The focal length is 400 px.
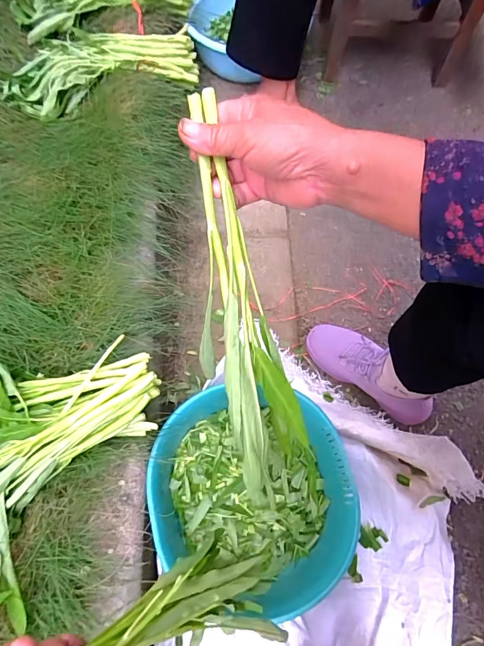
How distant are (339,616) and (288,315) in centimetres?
50.8

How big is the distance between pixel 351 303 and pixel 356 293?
0.026 m

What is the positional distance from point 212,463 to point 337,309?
1.269 feet

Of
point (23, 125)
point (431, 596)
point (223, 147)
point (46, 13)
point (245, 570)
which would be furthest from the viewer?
point (46, 13)

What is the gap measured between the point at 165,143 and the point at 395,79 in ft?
2.224

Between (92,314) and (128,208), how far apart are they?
0.198 m

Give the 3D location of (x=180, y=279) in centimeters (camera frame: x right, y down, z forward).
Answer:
(-12.1, -8.4, 79.9)

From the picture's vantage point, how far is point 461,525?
628 mm

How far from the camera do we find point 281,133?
27.4cm

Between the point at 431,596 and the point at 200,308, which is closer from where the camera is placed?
the point at 431,596

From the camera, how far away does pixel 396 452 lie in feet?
2.021

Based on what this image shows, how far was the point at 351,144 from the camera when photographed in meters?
0.275

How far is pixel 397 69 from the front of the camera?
1020mm

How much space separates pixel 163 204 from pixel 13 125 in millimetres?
393

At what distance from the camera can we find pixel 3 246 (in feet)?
2.284

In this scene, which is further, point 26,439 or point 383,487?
point 383,487

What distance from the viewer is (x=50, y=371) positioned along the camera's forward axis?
587 millimetres

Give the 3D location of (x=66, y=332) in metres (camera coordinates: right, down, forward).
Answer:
(-0.265, 0.016, 0.605)

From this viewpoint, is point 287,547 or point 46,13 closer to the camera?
point 287,547

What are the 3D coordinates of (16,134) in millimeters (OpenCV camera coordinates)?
(-453, -378, 829)

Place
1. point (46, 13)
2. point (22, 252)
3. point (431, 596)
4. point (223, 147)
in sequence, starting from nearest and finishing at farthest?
point (223, 147), point (431, 596), point (22, 252), point (46, 13)

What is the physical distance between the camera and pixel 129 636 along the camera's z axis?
25.3 cm

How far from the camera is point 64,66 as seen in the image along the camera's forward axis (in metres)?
0.827
